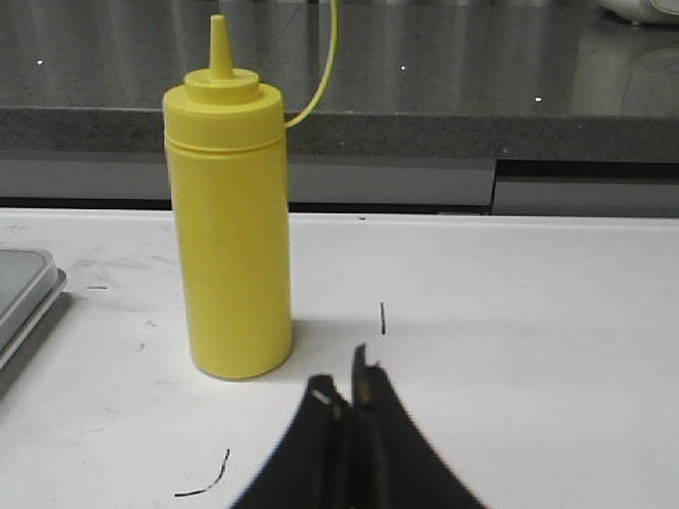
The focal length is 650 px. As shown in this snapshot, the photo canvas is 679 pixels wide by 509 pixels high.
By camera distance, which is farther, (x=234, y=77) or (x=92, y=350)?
(x=92, y=350)

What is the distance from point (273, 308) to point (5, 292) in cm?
16.8

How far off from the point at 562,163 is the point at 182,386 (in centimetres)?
37.7

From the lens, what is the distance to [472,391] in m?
0.382

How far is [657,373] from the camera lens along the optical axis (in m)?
0.398

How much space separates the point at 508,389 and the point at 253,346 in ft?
0.493

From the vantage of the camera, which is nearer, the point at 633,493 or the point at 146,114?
the point at 633,493

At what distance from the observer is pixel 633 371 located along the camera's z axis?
1.308 ft

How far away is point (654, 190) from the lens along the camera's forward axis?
1.891ft

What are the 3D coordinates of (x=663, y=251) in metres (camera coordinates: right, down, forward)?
(0.262, -0.003, 0.533)

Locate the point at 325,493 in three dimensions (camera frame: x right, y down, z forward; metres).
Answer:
(-0.002, 0.028, 0.076)

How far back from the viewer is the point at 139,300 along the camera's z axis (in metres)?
0.463

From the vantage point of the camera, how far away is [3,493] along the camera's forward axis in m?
0.315

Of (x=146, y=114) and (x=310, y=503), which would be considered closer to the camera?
(x=310, y=503)

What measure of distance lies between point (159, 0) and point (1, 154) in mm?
643

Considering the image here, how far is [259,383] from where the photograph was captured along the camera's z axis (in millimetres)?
386

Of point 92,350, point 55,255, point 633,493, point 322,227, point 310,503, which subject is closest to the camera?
point 310,503

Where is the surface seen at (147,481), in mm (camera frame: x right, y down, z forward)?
(-94, 111, 322)

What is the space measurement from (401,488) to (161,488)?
0.898 ft

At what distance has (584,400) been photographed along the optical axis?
1.232 ft

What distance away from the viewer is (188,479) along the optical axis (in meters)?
0.325

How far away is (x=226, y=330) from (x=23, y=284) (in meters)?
0.141

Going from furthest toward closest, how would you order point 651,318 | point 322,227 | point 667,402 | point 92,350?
point 322,227, point 651,318, point 92,350, point 667,402
